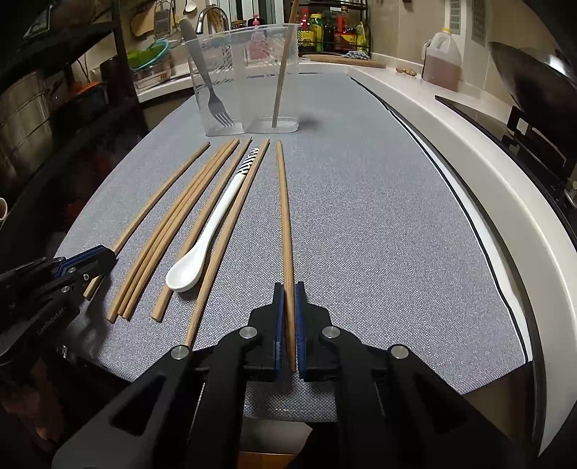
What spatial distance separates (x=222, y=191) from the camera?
7.97 inches

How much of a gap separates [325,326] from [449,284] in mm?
109

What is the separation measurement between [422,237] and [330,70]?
707 mm

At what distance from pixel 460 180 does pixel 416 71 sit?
787 millimetres

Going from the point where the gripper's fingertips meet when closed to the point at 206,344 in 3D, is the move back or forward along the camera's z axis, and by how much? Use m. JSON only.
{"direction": "back", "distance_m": 0.018}

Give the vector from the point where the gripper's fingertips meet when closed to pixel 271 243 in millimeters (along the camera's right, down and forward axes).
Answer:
(-13, -31, 29)

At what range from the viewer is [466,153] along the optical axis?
0.17 metres

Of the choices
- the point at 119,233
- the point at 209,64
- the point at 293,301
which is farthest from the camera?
the point at 209,64

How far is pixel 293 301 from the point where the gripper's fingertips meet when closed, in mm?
4

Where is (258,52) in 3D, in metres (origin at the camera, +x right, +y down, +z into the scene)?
(-0.036, -0.224, 0.199)

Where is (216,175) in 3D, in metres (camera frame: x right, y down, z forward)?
(-0.076, -0.064, 0.220)

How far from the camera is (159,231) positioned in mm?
168

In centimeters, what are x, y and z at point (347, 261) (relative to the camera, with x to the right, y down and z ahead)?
(4.0, 1.7, 14.6)

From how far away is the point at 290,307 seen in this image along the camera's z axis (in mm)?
123

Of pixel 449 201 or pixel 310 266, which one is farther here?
pixel 449 201

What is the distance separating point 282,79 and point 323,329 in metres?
0.28

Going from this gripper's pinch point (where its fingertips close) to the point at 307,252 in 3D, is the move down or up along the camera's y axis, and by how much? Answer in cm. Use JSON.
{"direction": "up", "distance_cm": 2.5}

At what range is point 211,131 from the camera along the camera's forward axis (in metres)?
0.29

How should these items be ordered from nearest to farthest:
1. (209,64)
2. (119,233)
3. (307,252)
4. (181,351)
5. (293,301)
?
(181,351), (293,301), (307,252), (119,233), (209,64)

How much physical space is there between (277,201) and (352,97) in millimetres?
373

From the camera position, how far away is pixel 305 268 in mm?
144

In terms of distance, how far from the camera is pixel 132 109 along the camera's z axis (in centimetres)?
61.0

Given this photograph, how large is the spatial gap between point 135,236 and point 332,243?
0.17 metres

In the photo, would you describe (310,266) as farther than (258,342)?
Yes

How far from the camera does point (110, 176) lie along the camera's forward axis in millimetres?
256

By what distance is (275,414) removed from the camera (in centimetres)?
8.4

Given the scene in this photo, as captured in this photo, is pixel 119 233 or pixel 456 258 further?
pixel 119 233
